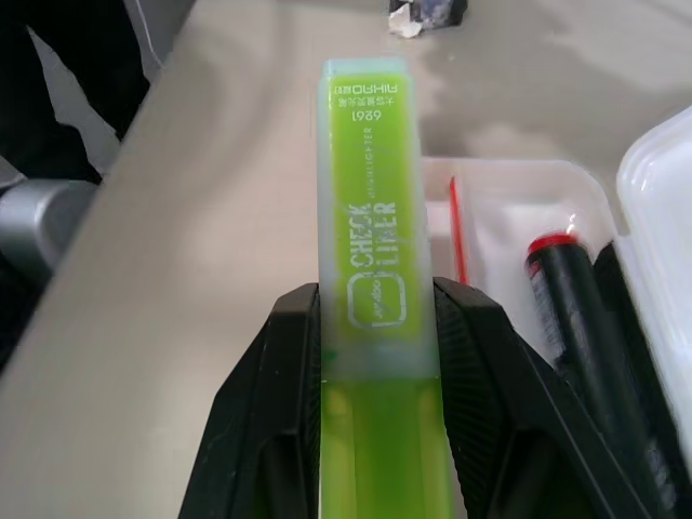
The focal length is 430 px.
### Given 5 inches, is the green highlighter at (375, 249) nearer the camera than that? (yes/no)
yes

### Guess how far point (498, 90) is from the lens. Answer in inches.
Point (498, 90) sits about 8.0 inches away.

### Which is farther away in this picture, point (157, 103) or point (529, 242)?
I'd go with point (157, 103).

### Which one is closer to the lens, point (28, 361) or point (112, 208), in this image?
I'd say point (28, 361).

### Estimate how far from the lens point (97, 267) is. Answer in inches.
6.5 inches.

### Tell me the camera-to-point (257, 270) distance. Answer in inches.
It's about 6.3 inches away.

